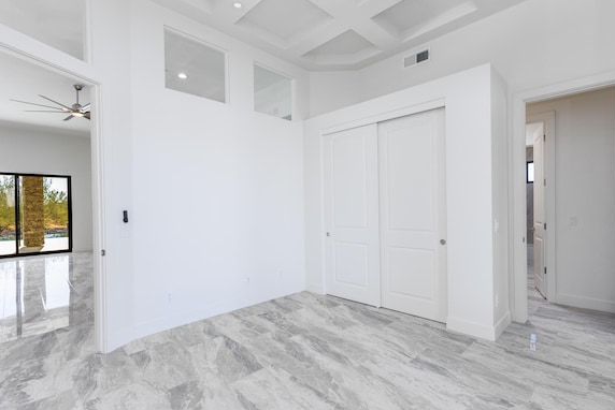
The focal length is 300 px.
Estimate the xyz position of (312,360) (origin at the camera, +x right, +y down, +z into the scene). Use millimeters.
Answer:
(42, 1339, 2539)

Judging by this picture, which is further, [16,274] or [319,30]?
[16,274]

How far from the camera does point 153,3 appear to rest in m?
3.17

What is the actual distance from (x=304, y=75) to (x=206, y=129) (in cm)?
206

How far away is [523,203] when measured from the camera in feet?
10.9

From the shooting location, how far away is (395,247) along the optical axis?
3.69 meters

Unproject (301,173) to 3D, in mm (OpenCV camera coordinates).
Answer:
(-92, -492, 4676)

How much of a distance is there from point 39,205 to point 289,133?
8198 millimetres

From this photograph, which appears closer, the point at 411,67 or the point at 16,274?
the point at 411,67

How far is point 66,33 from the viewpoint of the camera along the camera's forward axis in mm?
2670

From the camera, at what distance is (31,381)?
2.28 metres

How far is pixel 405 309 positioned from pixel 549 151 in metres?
2.80

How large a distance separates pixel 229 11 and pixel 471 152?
3.01 m

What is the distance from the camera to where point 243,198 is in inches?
155

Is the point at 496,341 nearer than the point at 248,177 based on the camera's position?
Yes

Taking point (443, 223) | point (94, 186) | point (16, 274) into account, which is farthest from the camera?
point (16, 274)

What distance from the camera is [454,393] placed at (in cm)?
205

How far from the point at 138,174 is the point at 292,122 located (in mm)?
2359

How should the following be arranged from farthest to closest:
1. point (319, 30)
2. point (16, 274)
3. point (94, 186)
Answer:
point (16, 274), point (319, 30), point (94, 186)

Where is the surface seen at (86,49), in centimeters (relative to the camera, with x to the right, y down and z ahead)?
(-193, -135, 265)

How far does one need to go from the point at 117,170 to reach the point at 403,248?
3.18m

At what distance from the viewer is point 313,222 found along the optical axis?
4553 mm

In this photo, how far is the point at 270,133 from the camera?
4.28m
